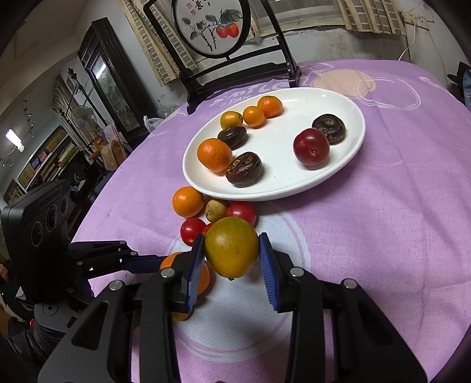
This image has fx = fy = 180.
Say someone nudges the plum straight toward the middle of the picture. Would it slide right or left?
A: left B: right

A

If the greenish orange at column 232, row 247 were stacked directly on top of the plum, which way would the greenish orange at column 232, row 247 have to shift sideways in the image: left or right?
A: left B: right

B

